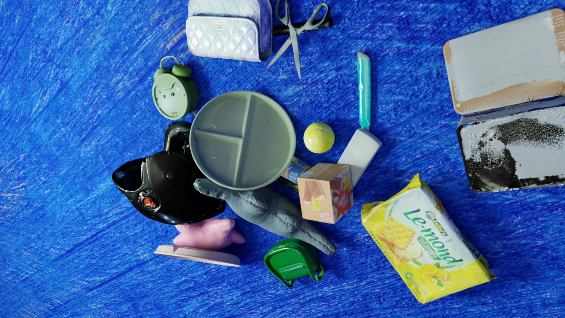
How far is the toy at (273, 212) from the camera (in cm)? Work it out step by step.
Opposite edges: (195, 179), (337, 250)
Real span ≈ 36.2 cm
Span in the image = √((337 − 195)² + (250 − 179)²) = 159 px
Focal length ≈ 410 px
Depth = focal length × real span ÷ span in the image = 410 × 36.2 ÷ 159 = 93.3 cm
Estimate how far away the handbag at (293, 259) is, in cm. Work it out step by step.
Opposite edges: (264, 262), (320, 262)
Real span ≈ 13.9 cm
Span in the image = 320 − 264 = 56 px
Depth = focal length × real span ÷ span in the image = 410 × 13.9 ÷ 56 = 101.8 cm
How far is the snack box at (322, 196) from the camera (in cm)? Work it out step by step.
Opposite edges: (325, 163), (325, 223)
Real span ≈ 12.5 cm
Span in the image = 223 − 163 = 60 px
Depth = focal length × real span ÷ span in the image = 410 × 12.5 ÷ 60 = 85.4 cm
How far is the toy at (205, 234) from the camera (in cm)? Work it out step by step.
Opposite edges: (174, 244), (238, 231)
Real span ≈ 17.5 cm
Span in the image = √((238 − 174)² + (244 − 231)²) = 65 px
Depth = focal length × real span ÷ span in the image = 410 × 17.5 ÷ 65 = 110.4 cm
